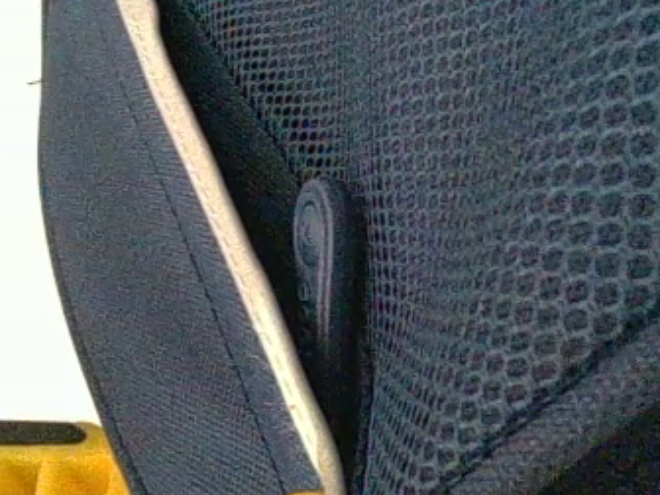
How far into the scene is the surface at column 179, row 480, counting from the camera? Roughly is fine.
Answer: 5 inches
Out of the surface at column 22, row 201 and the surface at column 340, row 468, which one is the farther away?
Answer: the surface at column 22, row 201
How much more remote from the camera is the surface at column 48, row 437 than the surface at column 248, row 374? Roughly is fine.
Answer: 2 inches
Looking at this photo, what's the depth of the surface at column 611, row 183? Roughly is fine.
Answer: 2 inches
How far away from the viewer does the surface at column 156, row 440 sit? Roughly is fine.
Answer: 5 inches
